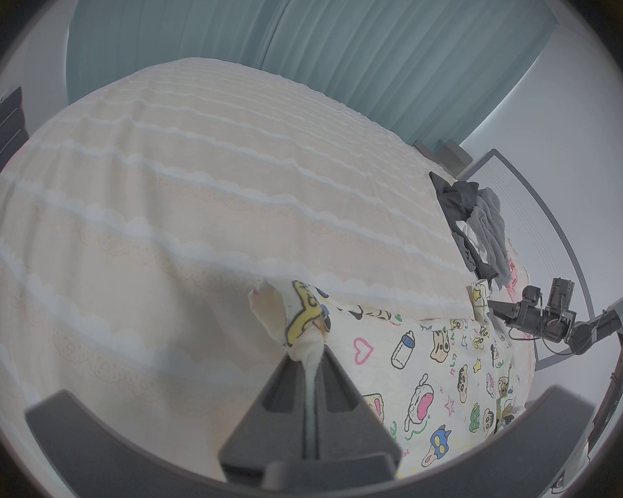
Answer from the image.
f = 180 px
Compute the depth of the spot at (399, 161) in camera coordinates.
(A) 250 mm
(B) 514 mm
B
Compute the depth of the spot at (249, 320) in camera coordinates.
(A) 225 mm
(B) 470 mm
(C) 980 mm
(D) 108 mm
D
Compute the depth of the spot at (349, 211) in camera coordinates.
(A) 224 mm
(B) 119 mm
A
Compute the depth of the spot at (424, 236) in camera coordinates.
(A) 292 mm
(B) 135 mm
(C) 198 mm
A
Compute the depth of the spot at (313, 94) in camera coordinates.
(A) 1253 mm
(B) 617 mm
B
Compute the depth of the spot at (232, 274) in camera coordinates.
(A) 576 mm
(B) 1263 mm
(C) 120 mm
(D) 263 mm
C
